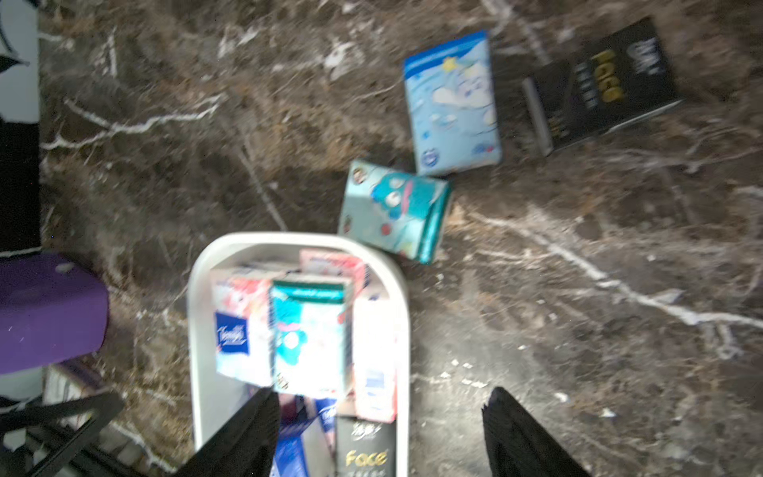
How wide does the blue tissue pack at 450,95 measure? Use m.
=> About 0.053 m
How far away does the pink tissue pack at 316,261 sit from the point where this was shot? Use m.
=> About 0.190 m
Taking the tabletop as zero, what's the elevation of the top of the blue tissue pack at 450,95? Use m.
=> About 0.029 m
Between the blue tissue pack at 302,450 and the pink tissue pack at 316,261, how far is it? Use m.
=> About 0.122 m
